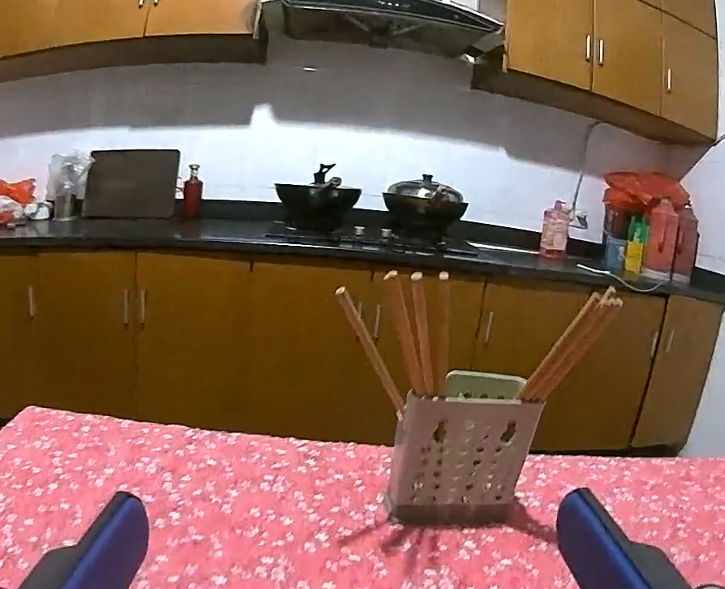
Let me know whether the spot at x=603, y=162 is farther from the camera than 20 feet. Return a boolean.
false
From where this photo was taken, how far away is the spot at x=294, y=152? Measure in feet. No need to be exact.
about 7 feet
For this image, determine the depth of the spot at x=505, y=8. Measure in feet. No need to be exact.
about 5 feet
Distance of the spot at x=658, y=165 from the lens? Measure in feet. No need to be exact.
about 7 feet
